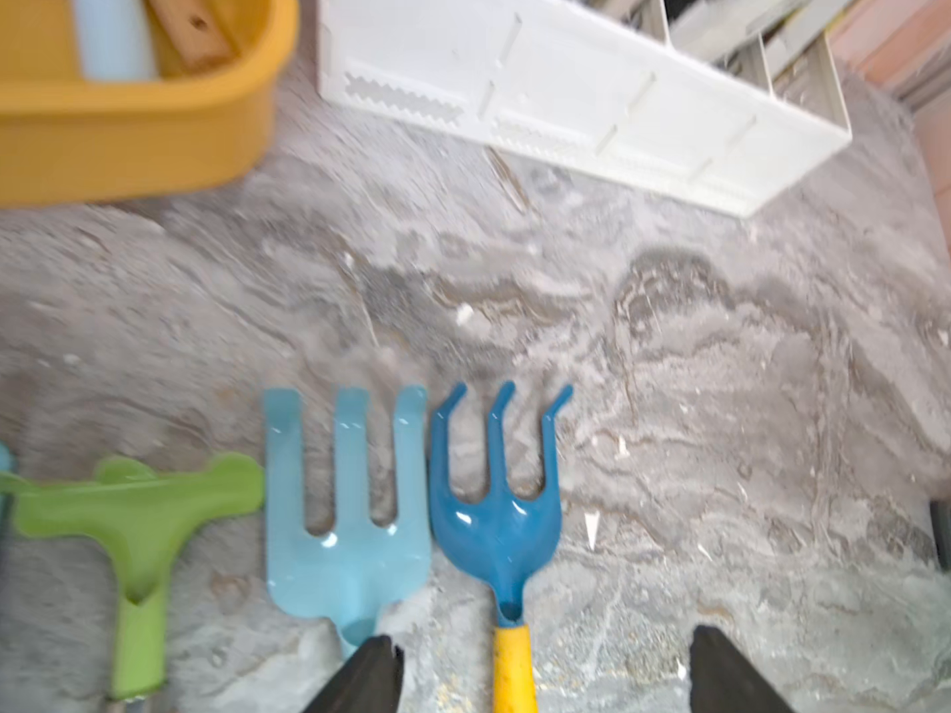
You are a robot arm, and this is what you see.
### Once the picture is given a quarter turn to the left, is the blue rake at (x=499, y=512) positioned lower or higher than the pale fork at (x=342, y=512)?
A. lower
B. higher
B

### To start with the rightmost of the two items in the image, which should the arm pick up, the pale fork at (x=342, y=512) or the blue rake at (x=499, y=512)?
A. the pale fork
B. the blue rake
B

